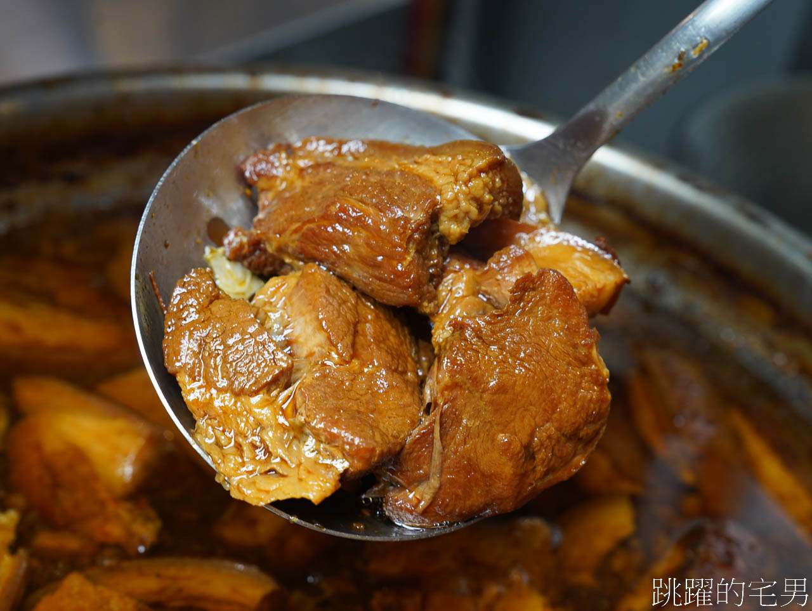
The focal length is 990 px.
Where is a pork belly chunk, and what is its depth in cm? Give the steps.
Location: (377, 208)
Edge pixels: (226, 242), (521, 200)
Apparent size = sqrt((521 - 226)^2 + (242 - 200)^2) = 298 px
Physical size ≈ 7.0 cm
Distance = focal length * physical size / apparent size = 990 * 7.0 / 298 = 23.3 cm
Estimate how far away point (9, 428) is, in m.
0.286
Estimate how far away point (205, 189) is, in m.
0.256
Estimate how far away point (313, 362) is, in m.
0.223
